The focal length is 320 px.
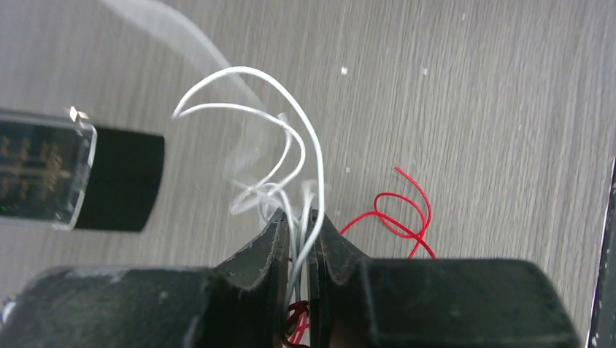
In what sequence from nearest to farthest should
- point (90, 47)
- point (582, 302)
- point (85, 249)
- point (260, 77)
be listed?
point (582, 302)
point (260, 77)
point (85, 249)
point (90, 47)

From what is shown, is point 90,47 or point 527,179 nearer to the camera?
point 527,179

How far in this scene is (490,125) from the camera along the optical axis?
0.226 m

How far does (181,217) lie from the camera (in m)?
0.280

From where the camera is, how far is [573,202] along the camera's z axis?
0.209 m

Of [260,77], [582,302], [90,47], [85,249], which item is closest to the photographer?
[582,302]

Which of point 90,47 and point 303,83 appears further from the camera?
point 90,47

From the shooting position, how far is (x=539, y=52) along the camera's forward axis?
0.222m

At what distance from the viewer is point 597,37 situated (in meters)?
0.215

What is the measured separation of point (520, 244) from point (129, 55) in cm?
37.6

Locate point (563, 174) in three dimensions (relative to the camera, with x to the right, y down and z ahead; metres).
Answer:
(0.173, 0.001, 0.212)

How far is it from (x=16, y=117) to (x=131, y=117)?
0.110 meters

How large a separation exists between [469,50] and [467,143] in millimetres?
70

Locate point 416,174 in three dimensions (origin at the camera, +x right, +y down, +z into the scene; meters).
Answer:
(0.081, 0.000, 0.235)

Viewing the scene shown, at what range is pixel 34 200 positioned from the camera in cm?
21.0

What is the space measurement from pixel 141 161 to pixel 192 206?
0.188 ft

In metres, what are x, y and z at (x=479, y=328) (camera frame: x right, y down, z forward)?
(0.016, 0.015, 0.030)

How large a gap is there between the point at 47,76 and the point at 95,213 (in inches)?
7.93

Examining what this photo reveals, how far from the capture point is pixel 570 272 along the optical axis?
0.676ft

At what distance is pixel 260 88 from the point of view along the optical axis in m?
0.272

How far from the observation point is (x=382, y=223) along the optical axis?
0.780 feet

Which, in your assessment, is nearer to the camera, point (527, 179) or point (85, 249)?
point (527, 179)

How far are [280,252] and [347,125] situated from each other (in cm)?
17.4
